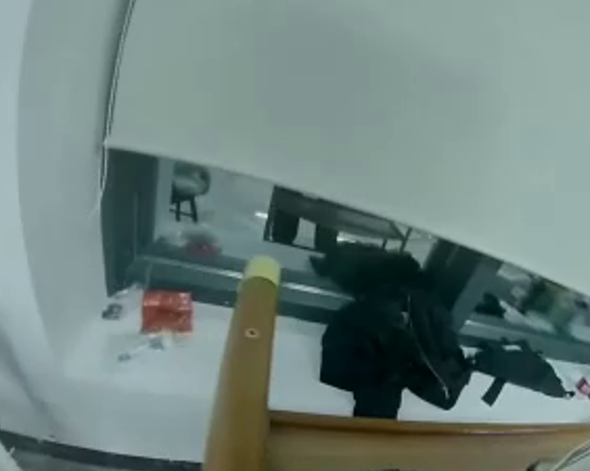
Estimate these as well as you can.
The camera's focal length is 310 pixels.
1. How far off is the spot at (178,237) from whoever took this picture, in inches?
approx. 43.3 in
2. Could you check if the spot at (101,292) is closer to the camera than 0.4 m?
no
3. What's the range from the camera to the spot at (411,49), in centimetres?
approx. 52.1 cm
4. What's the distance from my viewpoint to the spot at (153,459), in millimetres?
approx. 676 mm
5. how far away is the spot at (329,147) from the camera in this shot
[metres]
approx. 0.598 m
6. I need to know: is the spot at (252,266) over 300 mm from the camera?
no
